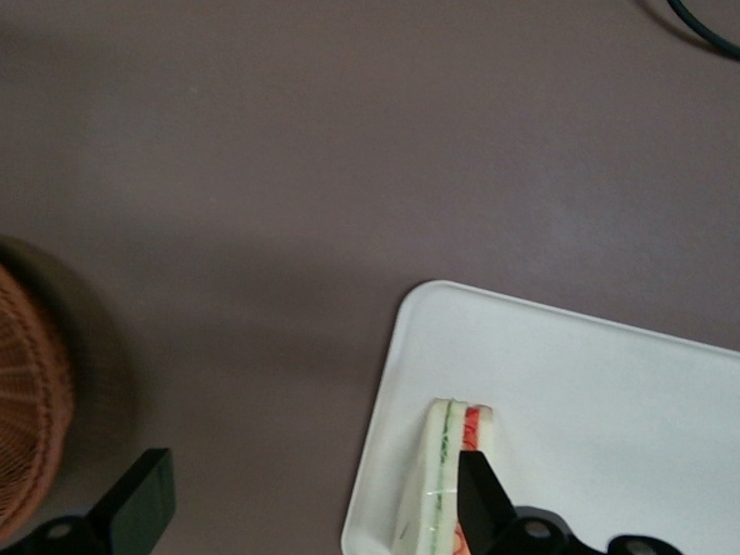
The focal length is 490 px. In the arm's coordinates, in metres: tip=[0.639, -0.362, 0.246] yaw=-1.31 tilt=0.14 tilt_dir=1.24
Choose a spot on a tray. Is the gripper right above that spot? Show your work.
Tray: at (623, 434)
Where the gripper would land: (372, 337)
Offset right in the image ≈ 0.202 m
Offset up in the image ≈ -0.077 m
Image right, in the arm's axes = (cos(yaw), sin(yaw)) = (cos(-1.31), sin(-1.31)) = (0.258, -0.966)
Image up, in the arm's axes = (-sin(yaw), cos(yaw)) = (0.966, 0.258)
Move = offset right × image right + offset up × image up = 0.202 × (0.258, -0.966) + (-0.077) × (0.966, 0.258) = (-0.022, -0.215) m
Target = tip + move = (0.639, -0.362) + (-0.022, -0.215) = (0.617, -0.577) m
Length of the move = √((-0.022)² + (-0.215)²) = 0.216 m
Lined up (within 0.02 m)? 0.216 ≥ 0.02, so no
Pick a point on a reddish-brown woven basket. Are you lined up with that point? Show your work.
Reddish-brown woven basket: at (11, 380)
Where the gripper would land: (372, 337)
Offset right in the image ≈ -0.316 m
Offset up in the image ≈ -0.040 m
Image right, in the arm's axes = (cos(yaw), sin(yaw)) = (cos(-1.31), sin(-1.31)) = (0.258, -0.966)
Image up, in the arm's axes = (-sin(yaw), cos(yaw)) = (0.966, 0.258)
Move = offset right × image right + offset up × image up = -0.316 × (0.258, -0.966) + (-0.040) × (0.966, 0.258) = (-0.120, 0.295) m
Target = tip + move = (0.639, -0.362) + (-0.120, 0.295) = (0.519, -0.067) m
Length of the move = √((-0.120)² + 0.295²) = 0.318 m
Lined up (within 0.02 m)? 0.318 ≥ 0.02, so no
